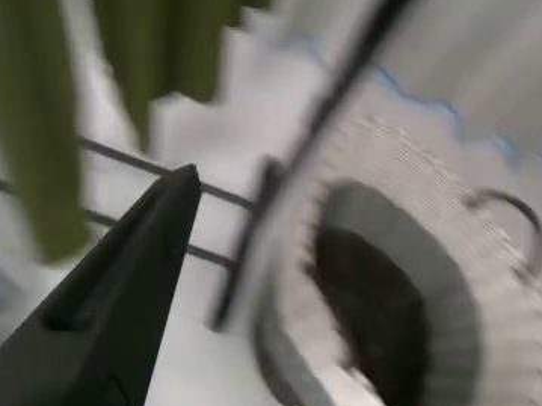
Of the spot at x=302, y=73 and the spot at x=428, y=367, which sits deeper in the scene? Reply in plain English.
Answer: The spot at x=302, y=73 is farther.
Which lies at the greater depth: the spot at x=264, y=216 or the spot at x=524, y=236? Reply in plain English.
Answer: The spot at x=524, y=236 is further.
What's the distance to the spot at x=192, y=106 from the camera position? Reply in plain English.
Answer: 117.1 cm from the camera.
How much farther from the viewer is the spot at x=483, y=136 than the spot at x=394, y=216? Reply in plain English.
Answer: 50.9 cm, approximately.
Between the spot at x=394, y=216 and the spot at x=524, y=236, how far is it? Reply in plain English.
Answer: Straight line: 67.2 cm.
